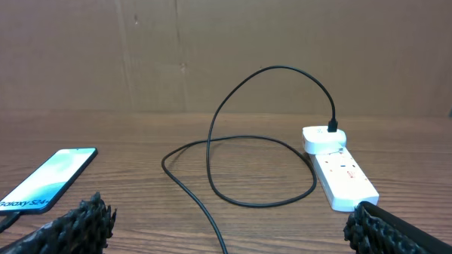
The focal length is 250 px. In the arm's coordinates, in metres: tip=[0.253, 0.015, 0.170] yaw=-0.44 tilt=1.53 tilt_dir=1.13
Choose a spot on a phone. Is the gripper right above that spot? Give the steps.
Phone: pixel (36, 194)
Going straight down, the gripper lands: below the picture
Gap right in the picture: about -0.297 m
Gap up in the picture: about 0.199 m
Picture right, in the arm's axes = (cos(yaw), sin(yaw)) = (cos(-0.44), sin(-0.44)) = (0.905, -0.426)
Picture up, in the arm's axes = (-sin(yaw), cos(yaw)) = (0.426, 0.905)
Move = gap right * picture right + gap up * picture up = -0.297 * (0.905, -0.426) + 0.199 * (0.426, 0.905) = (-0.184, 0.307) m
Target = tip + move = (0.253, 0.015) + (-0.184, 0.307) = (0.069, 0.322) m
Distance to move = sqrt((-0.184)^2 + 0.307^2) = 0.358 m
Lined up (within 0.02 m)? 0.358 >= 0.02, so no
